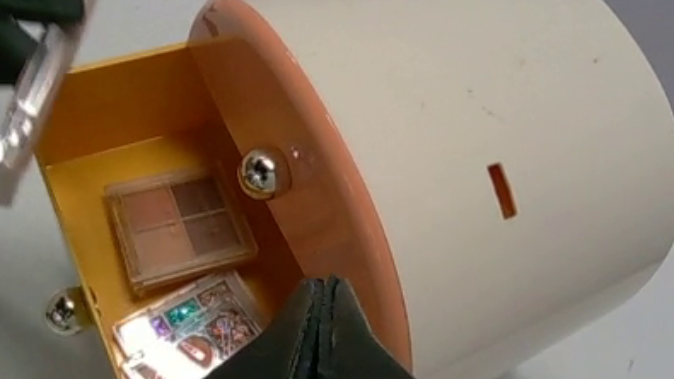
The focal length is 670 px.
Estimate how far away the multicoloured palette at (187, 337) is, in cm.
33.7
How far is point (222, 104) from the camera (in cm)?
33.0
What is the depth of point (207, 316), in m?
0.352
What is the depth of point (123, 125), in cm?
38.1
